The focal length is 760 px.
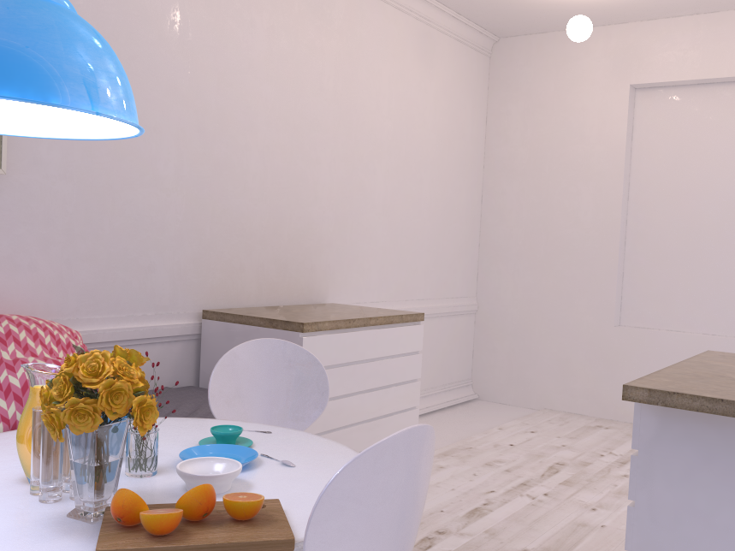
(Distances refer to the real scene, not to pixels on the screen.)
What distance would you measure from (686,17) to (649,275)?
6.03ft

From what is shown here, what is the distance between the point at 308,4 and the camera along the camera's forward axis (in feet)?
14.2

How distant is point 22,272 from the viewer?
305 cm

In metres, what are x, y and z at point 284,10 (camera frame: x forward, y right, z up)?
(4.17, -0.45, 1.45)

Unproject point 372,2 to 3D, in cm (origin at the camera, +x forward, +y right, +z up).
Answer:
(482, 3, 173)

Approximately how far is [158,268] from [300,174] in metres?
1.12

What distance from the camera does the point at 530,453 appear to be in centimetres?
455

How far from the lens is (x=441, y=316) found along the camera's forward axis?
5799 mm

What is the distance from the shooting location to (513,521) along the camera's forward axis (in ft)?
11.1

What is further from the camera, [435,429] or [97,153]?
[435,429]

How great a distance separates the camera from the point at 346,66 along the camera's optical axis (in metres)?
4.64

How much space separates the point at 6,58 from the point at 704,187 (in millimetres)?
5038

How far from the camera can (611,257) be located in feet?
18.3

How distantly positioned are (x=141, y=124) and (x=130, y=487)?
7.05 feet

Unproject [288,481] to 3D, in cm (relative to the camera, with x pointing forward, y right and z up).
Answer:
(181, -19, -49)

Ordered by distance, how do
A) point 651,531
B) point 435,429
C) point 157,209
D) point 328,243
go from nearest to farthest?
point 651,531 → point 157,209 → point 328,243 → point 435,429

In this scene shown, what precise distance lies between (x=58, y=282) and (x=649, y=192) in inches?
164

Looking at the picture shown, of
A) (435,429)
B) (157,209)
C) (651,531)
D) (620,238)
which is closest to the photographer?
(651,531)

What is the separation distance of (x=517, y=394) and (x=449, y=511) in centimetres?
268

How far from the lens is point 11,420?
253 cm

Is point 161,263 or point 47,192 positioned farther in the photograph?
point 161,263

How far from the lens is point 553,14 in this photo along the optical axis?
5.45 m
